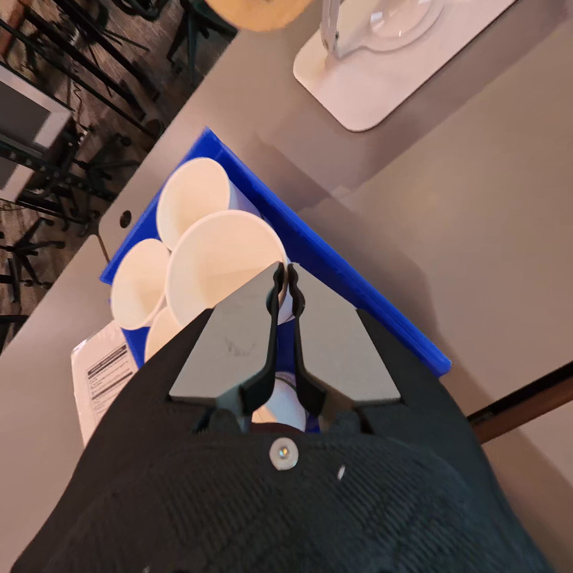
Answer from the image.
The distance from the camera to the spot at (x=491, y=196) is 214 millimetres.
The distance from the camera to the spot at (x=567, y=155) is 195 millimetres.
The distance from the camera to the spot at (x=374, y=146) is 266 millimetres.
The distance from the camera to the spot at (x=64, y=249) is 2134 millimetres.
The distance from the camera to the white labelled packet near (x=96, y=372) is 431 millimetres.
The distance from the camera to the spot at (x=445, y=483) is 46 millimetres.
